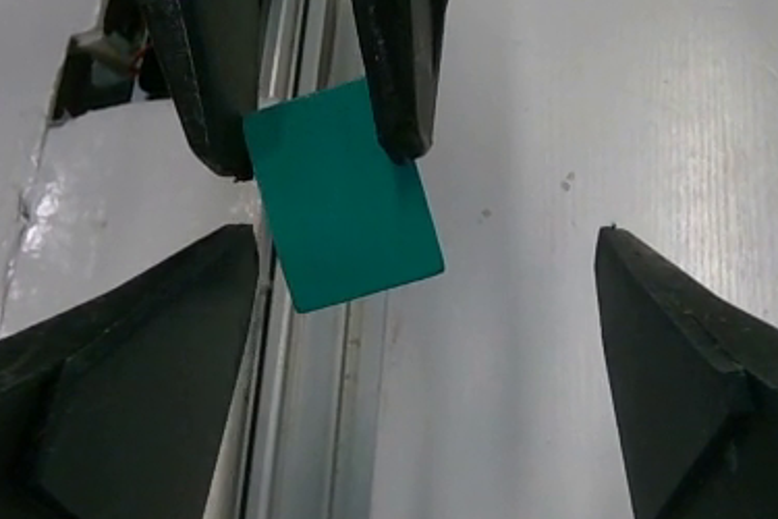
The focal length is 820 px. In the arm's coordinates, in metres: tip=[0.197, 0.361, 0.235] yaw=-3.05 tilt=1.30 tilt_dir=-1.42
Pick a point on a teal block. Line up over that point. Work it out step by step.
Teal block: pixel (343, 194)
Going straight down, the gripper lands at: (421, 245)
Offset right in the image: about -0.007 m
Offset up in the image: about 0.002 m
Image right, in the arm's axes = (cos(yaw), sin(yaw)) = (cos(-3.05), sin(-3.05)) = (-0.996, -0.091)
Image up, in the arm's axes = (-sin(yaw), cos(yaw)) = (0.091, -0.996)
Move = offset right * image right + offset up * image up = -0.007 * (-0.996, -0.091) + 0.002 * (0.091, -0.996) = (0.007, -0.001) m
Target = tip + move = (0.197, 0.361) + (0.007, -0.001) = (0.204, 0.360) m
Distance to move = sqrt(0.007^2 + (-0.001)^2) = 0.007 m
Lined up before moving (within 0.02 m)? 0.007 < 0.02, so yes
